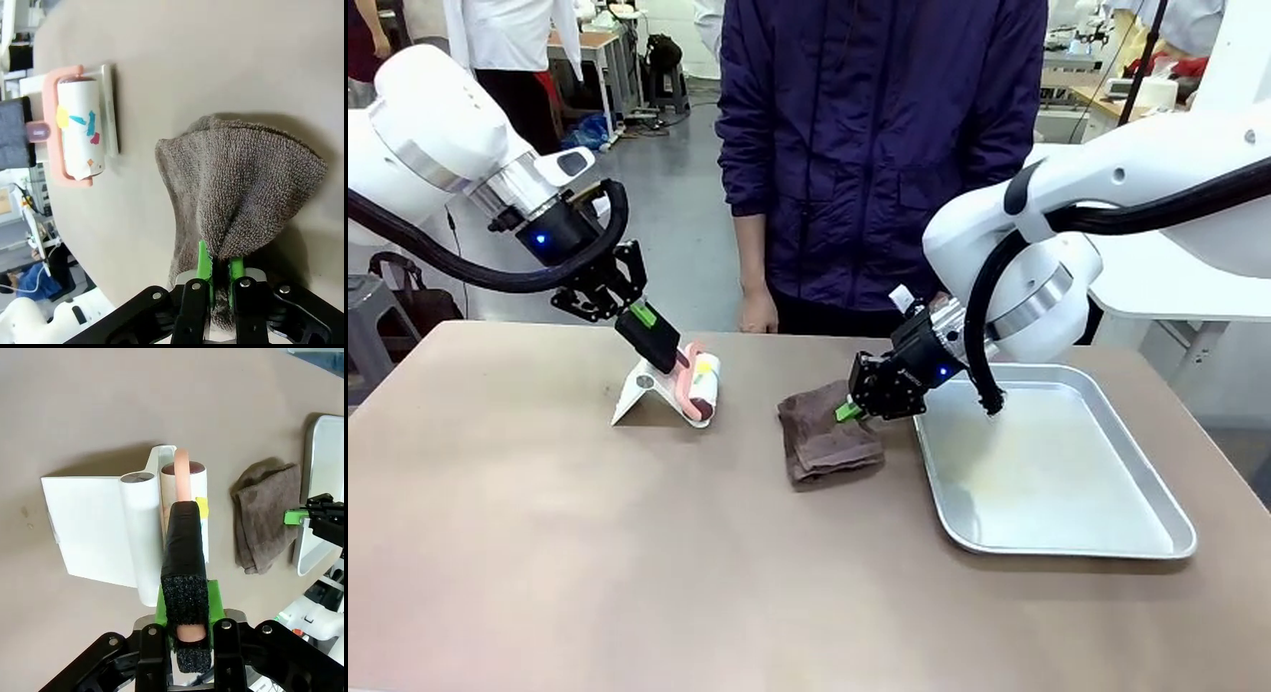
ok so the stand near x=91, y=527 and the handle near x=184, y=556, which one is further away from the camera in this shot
the stand
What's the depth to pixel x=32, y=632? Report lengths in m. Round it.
0.24 m
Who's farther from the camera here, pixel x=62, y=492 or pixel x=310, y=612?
pixel x=310, y=612
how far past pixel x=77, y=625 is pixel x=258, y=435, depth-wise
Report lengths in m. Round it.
0.08 m
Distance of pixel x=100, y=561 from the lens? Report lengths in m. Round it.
0.22 m
